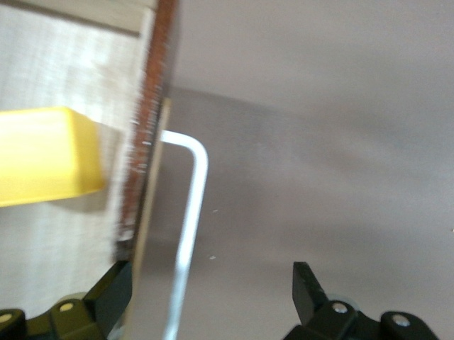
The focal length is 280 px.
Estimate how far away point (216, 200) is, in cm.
32.4
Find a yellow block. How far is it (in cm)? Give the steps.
Position in the image: (50, 148)
Edges: (41, 108), (52, 199)
Span in pixels = √((52 - 41)² + (199 - 108)²) = 92 px
Real span ≈ 5.5 cm
Depth = focal length × real span / span in pixels = 280 × 5.5 / 92 = 16.7 cm
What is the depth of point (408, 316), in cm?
9.6
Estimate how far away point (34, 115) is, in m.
0.163
